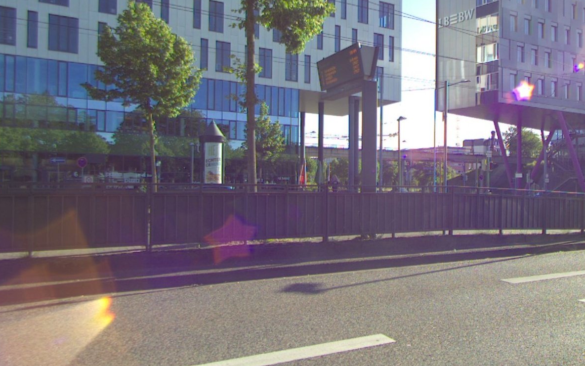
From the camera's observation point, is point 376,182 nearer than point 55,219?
No

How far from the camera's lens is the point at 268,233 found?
796cm

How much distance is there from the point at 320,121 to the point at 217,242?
159 ft

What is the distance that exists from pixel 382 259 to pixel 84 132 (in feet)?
124

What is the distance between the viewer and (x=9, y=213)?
6.67 meters

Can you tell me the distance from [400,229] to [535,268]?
2.71 meters

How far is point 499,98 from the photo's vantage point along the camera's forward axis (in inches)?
2343

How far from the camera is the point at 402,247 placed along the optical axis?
8692 millimetres

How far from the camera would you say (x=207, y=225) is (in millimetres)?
7683

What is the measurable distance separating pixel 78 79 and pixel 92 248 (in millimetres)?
12552

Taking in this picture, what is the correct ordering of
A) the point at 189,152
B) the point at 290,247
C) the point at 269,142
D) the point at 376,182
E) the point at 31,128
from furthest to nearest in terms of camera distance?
the point at 189,152
the point at 31,128
the point at 269,142
the point at 376,182
the point at 290,247

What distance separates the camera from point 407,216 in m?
9.10

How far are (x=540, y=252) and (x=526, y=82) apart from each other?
60.6m

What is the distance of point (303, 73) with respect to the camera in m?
48.8

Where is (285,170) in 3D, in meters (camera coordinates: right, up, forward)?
(-0.61, 1.11, 47.46)

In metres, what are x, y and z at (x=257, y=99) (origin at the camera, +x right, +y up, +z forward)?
(-0.58, 1.40, 8.56)

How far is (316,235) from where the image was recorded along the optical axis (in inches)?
334

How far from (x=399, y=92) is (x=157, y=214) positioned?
4896cm

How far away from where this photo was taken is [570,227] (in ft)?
37.5

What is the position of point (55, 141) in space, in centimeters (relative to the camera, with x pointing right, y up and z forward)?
(-1814, 309, 4034)

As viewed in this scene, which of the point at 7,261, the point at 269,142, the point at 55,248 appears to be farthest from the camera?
the point at 269,142

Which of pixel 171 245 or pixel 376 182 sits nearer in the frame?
pixel 171 245
